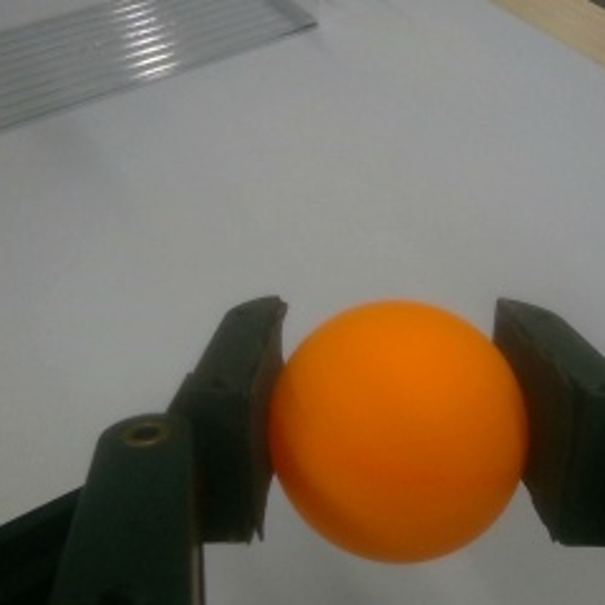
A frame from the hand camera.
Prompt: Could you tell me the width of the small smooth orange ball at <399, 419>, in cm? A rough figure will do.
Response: 4 cm.

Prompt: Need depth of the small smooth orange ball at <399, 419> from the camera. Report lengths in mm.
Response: 73 mm.

